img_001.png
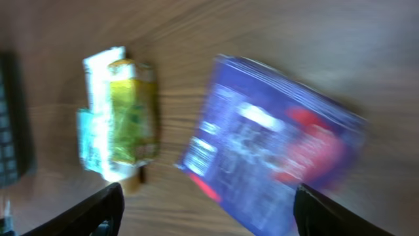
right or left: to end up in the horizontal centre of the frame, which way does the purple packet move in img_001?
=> Left.
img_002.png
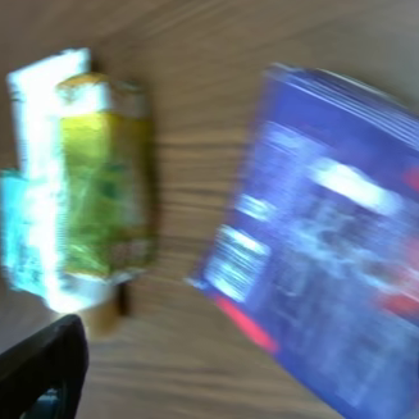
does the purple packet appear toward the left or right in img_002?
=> Right.
